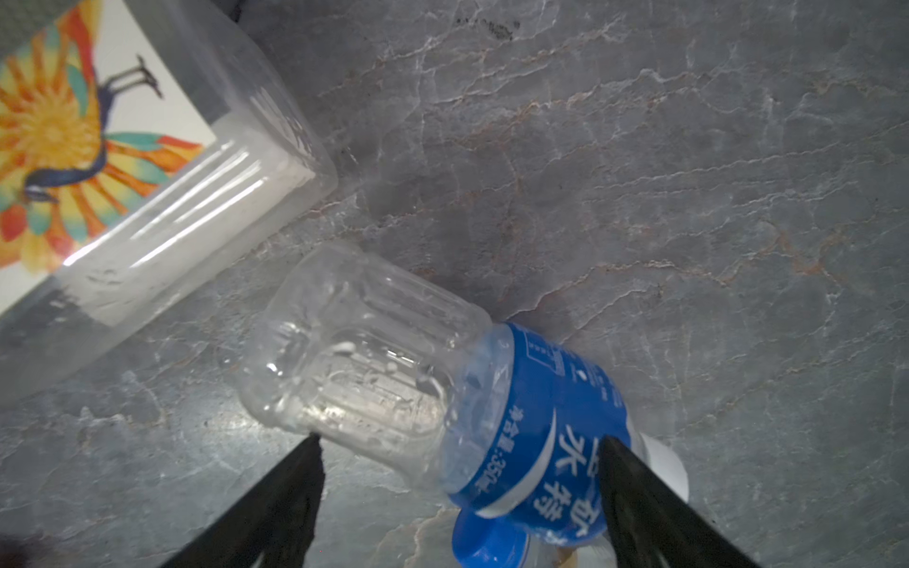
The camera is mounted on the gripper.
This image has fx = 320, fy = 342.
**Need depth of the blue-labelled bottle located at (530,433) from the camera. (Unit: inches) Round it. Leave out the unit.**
4

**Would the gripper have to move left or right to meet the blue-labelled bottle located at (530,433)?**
right

